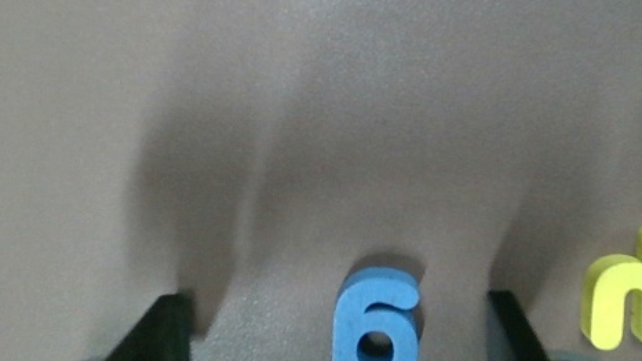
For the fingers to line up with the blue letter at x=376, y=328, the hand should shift 0.5 inches to the right.
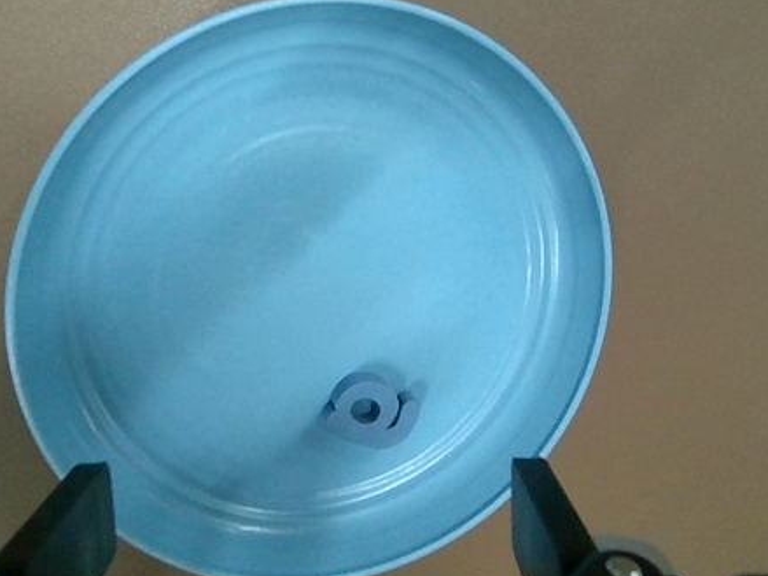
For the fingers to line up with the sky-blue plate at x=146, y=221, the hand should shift 2.2 inches to the left.
